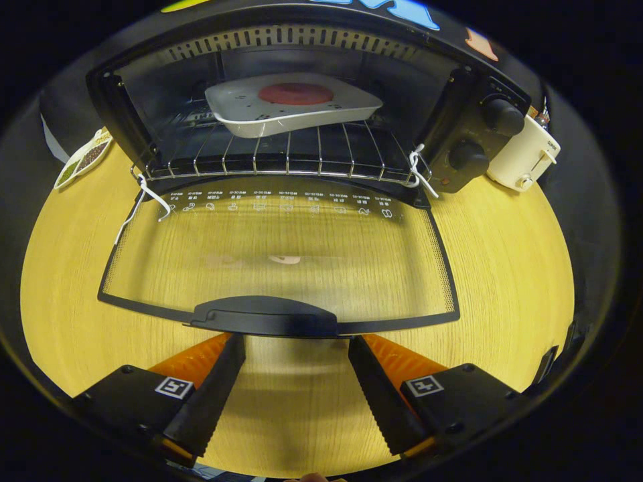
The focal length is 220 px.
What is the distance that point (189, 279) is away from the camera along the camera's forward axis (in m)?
0.147

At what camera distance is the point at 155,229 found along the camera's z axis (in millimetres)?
166

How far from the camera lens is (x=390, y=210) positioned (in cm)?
20.8

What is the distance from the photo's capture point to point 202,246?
0.537 ft

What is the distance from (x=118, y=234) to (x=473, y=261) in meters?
0.386

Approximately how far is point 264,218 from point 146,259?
0.123m

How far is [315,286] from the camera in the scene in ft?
0.516

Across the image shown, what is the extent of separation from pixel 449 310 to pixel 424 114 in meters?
0.192

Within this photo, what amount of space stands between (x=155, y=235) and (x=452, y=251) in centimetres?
29.5

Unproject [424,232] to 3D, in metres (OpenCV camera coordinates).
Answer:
(0.104, -0.010, 0.198)

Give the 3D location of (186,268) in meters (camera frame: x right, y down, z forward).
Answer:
(-0.110, 0.026, 0.151)

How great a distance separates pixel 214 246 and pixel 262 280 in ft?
0.181

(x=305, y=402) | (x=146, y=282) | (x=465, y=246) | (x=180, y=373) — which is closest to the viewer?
(x=180, y=373)

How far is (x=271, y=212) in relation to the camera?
18.9cm

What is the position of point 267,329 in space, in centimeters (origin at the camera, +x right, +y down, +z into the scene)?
(-3.3, 6.4, 12.1)

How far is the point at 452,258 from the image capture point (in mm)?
186

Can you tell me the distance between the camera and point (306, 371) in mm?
122

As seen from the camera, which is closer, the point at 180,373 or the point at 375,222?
the point at 180,373

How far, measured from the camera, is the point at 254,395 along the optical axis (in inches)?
4.16

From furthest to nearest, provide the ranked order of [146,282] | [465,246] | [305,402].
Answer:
[465,246] → [146,282] → [305,402]

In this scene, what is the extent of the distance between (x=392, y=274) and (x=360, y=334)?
62 mm

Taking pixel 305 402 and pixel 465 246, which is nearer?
pixel 305 402

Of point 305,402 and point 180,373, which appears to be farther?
point 305,402
